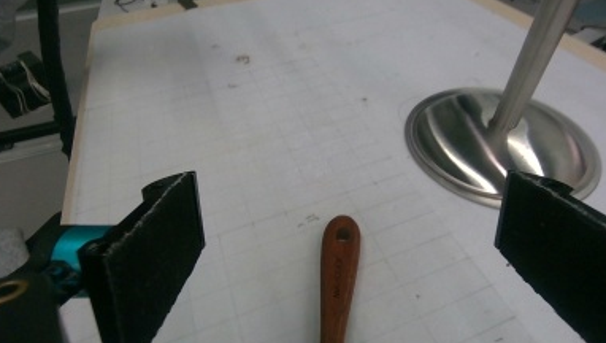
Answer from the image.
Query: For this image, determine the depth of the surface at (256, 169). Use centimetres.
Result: About 27.3 cm.
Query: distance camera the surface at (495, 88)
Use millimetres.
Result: About 330 mm.
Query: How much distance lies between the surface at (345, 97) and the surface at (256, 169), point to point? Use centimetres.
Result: About 12.1 cm.
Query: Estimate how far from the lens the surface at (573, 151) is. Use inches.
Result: About 10.1 in.
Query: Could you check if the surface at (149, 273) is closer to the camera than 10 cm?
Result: Yep.
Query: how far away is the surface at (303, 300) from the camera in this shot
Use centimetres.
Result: About 19.6 cm.
